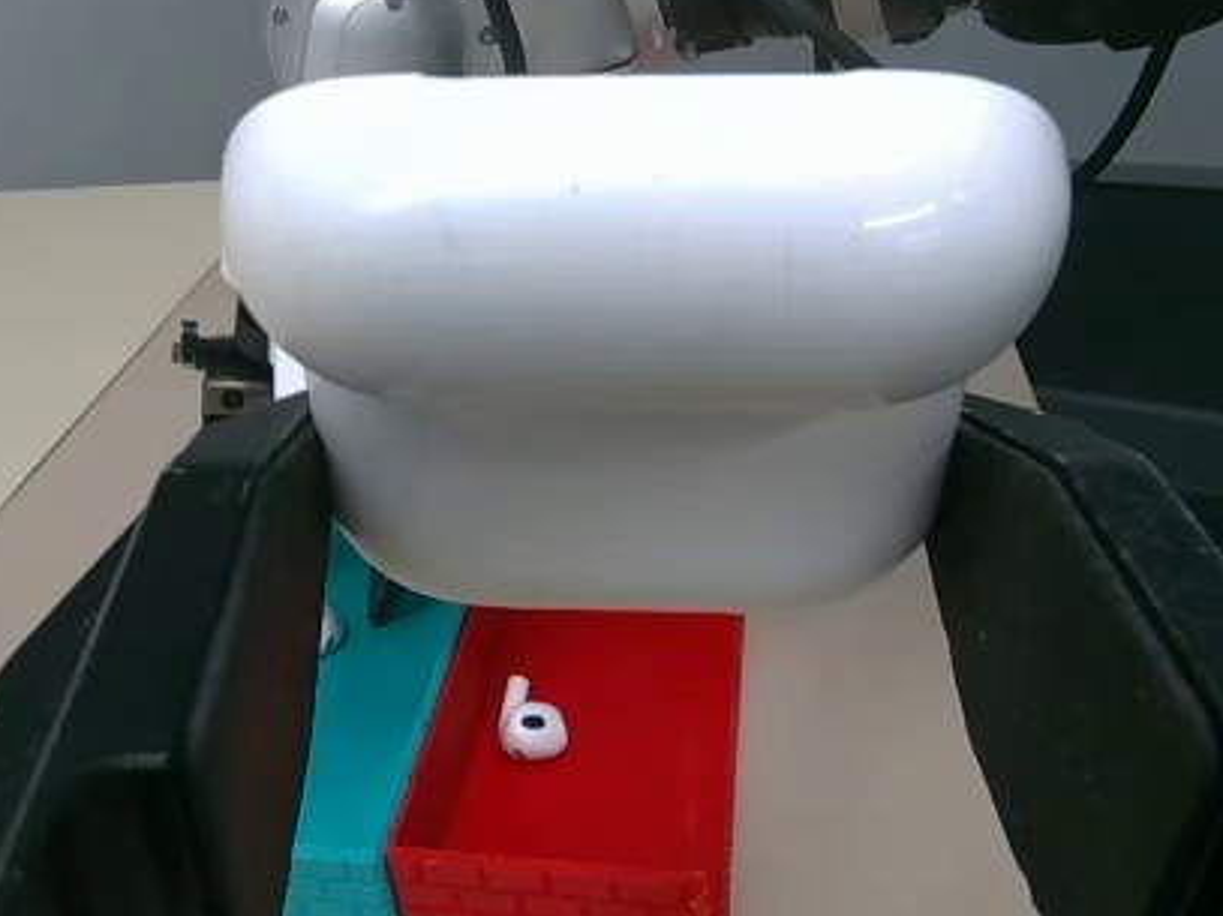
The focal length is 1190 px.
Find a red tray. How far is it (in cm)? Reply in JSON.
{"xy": [611, 830], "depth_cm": 27.4}
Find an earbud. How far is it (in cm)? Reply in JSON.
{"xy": [530, 725], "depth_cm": 29.4}
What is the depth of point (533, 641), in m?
0.328
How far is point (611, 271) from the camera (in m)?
0.072
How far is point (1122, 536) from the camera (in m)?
0.072
